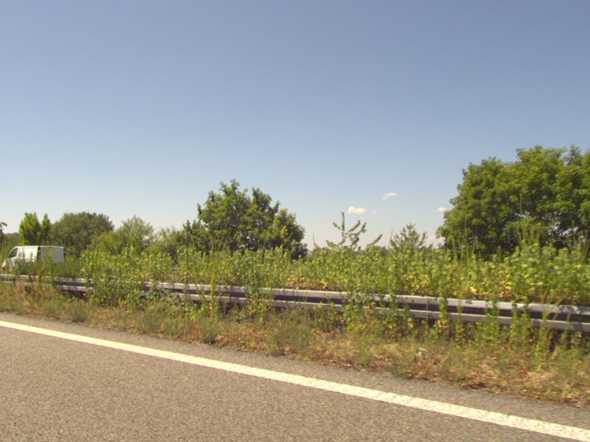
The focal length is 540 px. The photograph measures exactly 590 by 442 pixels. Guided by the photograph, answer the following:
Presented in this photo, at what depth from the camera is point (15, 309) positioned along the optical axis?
11865 millimetres

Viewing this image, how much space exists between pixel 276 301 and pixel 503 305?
359 centimetres

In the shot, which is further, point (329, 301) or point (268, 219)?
point (268, 219)

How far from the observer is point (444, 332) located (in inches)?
307

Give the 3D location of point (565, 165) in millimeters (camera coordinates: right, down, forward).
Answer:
(13961, -2766, 29946)

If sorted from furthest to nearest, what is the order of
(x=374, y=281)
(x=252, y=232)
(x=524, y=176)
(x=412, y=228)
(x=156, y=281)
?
1. (x=252, y=232)
2. (x=412, y=228)
3. (x=524, y=176)
4. (x=156, y=281)
5. (x=374, y=281)

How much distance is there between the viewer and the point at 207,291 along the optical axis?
32.2ft

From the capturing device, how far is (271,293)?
9.10 meters

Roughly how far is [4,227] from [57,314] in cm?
7085

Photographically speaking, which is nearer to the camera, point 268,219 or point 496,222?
point 496,222

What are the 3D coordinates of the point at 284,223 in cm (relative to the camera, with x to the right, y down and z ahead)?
(-95, 25, 4446)

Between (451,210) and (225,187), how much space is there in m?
18.5

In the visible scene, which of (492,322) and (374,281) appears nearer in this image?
(492,322)

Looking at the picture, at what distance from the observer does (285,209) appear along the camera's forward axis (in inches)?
1813

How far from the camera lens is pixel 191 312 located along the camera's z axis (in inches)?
364

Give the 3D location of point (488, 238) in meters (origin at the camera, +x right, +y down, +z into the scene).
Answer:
(10.43, 0.96, 30.81)

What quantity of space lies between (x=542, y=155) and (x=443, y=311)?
83.2 feet

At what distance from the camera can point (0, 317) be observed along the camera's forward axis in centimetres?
1082

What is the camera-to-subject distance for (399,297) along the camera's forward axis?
783 centimetres

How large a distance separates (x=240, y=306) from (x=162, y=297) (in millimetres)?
1833

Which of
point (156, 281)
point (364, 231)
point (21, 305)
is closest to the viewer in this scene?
point (156, 281)

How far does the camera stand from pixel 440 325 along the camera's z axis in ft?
24.1

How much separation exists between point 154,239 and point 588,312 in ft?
159
